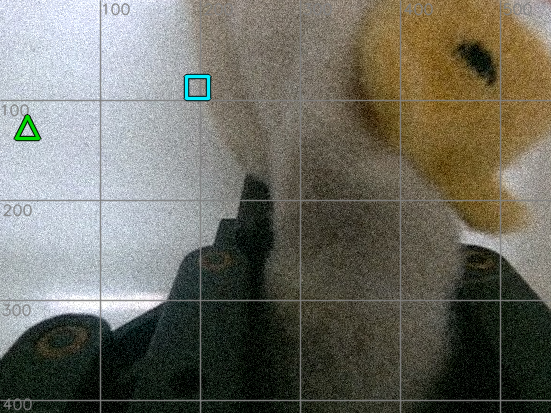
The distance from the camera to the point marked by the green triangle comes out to 11.9 centimeters.
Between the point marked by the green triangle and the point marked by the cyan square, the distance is 4.9 centimeters.
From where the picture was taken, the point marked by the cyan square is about 12.5 centimeters away.
